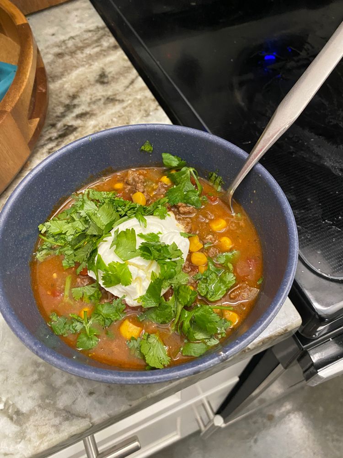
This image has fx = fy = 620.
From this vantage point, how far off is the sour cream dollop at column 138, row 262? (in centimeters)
33.0
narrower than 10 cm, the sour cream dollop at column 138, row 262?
Yep
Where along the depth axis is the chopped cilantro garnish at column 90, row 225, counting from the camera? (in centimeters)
34.9
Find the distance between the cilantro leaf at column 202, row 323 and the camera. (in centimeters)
31.6
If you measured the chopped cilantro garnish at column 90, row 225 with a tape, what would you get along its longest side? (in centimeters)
7.9
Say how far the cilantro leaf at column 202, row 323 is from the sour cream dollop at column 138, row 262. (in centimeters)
4.7
